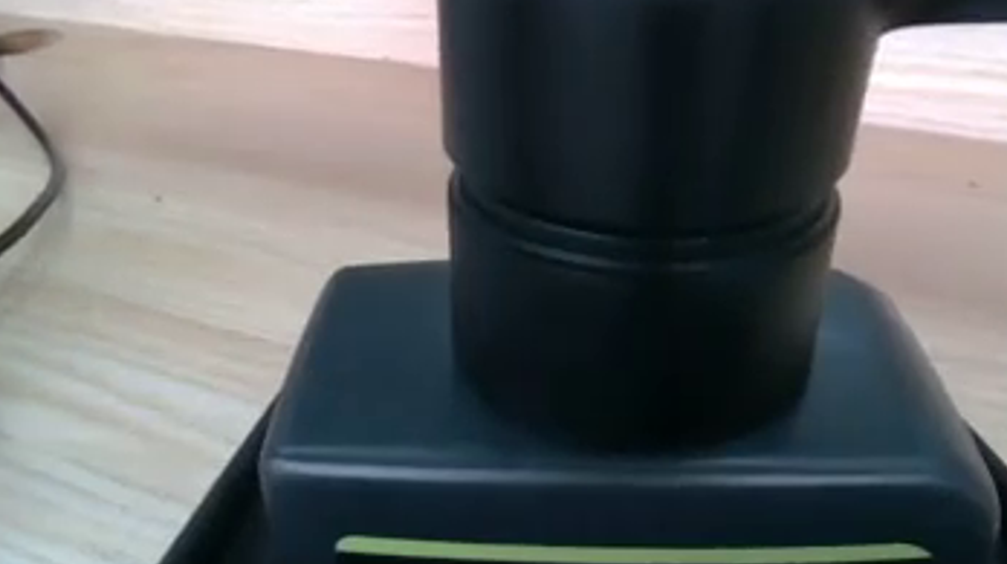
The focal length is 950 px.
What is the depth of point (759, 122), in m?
0.068
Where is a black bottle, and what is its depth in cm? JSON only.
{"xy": [635, 501], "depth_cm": 8.0}
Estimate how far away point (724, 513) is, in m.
0.080
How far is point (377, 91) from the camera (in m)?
0.436
